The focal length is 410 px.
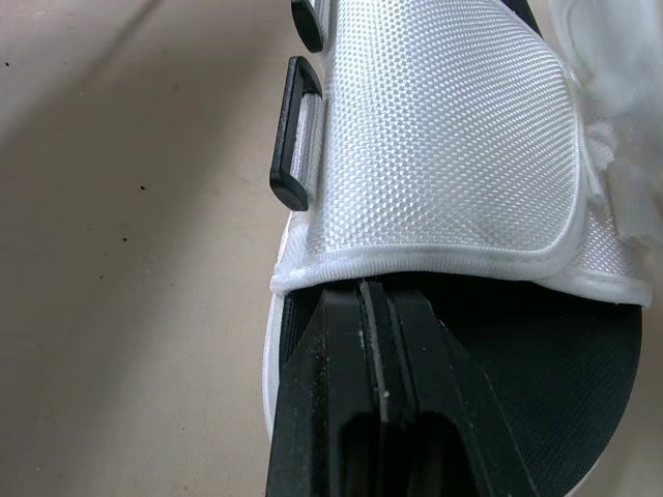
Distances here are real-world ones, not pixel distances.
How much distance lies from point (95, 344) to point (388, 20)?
12.7 centimetres

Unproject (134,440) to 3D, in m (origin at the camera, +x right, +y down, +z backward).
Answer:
(-0.055, 0.052, -0.110)

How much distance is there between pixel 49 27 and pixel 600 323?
275mm

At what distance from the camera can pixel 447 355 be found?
0.212 ft

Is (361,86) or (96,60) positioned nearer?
(361,86)

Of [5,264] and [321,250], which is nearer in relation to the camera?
[321,250]

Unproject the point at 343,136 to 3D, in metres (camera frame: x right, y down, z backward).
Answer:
(0.002, -0.027, -0.096)

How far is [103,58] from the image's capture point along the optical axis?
0.647 feet

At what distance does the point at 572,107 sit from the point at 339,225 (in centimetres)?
9.4

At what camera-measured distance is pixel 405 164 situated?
3.63 inches

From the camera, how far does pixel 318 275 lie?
8.6cm

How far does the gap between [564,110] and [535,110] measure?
1.6 centimetres

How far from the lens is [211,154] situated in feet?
0.560

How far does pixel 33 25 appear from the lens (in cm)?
20.3

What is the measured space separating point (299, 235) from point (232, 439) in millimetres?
63

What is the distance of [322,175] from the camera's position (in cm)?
9.5

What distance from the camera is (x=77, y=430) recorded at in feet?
0.359

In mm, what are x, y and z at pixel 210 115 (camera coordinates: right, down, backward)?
(-56, -62, -183)

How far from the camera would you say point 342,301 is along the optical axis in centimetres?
7.6

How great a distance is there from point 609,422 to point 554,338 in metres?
0.024

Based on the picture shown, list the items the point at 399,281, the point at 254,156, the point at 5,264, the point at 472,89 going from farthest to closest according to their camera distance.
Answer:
the point at 254,156 > the point at 5,264 > the point at 472,89 > the point at 399,281

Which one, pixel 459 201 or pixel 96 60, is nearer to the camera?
pixel 459 201

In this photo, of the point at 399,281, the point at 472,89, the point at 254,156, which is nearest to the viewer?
the point at 399,281
